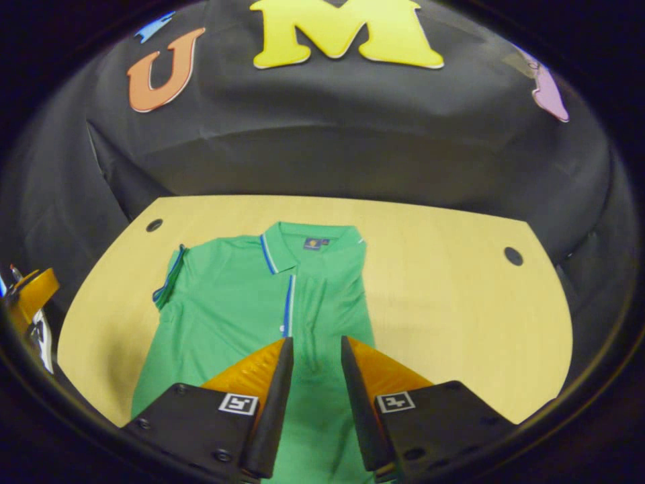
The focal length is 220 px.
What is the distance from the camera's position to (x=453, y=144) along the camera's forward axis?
324 mm

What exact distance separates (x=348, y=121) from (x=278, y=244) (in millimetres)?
289

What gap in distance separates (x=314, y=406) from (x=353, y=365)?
14.3 cm

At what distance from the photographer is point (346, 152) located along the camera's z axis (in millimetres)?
397

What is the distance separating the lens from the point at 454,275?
1.009 ft

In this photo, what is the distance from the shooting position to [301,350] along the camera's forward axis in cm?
22.0

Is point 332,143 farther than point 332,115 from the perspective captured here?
Yes

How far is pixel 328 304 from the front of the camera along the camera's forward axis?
0.909ft

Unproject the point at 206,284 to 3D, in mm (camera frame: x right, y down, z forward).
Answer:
(-188, 77, 311)

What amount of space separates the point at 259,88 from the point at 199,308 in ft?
1.515

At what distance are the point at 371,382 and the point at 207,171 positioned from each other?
57.0cm

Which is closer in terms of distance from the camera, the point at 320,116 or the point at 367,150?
the point at 320,116

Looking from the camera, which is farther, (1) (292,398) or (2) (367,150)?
(2) (367,150)

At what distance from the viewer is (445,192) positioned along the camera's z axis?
420 mm

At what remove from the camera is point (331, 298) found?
0.934 feet

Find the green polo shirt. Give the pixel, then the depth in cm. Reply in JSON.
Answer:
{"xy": [245, 316], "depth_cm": 26.8}

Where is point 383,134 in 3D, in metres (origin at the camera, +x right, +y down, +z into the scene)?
(0.118, -0.229, 0.351)

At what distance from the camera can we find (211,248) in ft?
1.219
